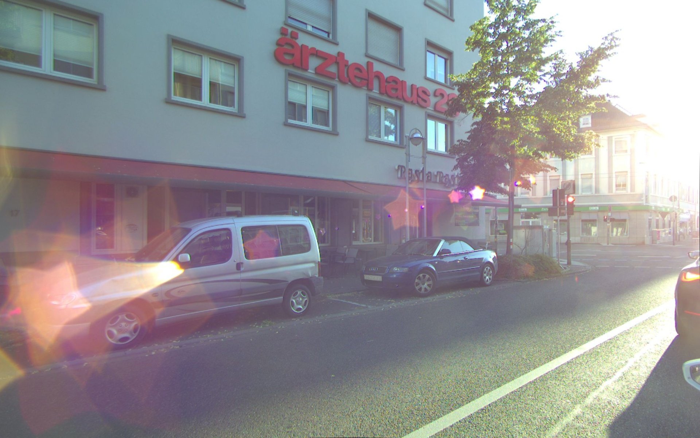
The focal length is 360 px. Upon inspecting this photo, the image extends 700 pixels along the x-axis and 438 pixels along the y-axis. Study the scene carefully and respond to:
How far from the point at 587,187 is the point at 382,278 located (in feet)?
126

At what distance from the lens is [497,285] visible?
9.76 m

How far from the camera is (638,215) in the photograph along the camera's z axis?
35.5 meters

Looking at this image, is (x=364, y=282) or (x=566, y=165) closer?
(x=364, y=282)

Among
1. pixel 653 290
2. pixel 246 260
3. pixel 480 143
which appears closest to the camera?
pixel 246 260

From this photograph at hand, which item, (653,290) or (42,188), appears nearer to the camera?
(42,188)

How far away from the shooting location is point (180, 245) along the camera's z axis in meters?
5.25

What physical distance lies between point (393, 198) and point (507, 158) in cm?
546

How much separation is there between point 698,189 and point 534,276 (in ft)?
217

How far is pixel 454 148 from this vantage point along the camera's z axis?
13.8m

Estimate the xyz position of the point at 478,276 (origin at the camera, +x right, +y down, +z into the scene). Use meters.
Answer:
(3.45, 1.44, 9.85)

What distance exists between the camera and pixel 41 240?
7678 mm

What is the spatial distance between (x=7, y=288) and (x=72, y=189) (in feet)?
7.40

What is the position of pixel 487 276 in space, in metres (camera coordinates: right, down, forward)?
(3.80, 1.48, 10.13)

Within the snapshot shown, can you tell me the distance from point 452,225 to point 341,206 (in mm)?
6535

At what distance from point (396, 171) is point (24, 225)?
11157 millimetres

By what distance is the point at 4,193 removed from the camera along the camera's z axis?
24.0 ft

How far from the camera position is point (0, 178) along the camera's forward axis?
729 cm

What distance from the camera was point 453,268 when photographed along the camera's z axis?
29.7 feet

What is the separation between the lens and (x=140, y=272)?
4.76m

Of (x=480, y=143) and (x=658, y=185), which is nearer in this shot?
(x=480, y=143)

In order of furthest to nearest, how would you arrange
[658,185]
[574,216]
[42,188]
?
[658,185], [574,216], [42,188]

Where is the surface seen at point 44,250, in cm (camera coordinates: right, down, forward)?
(-661, 61, 770)
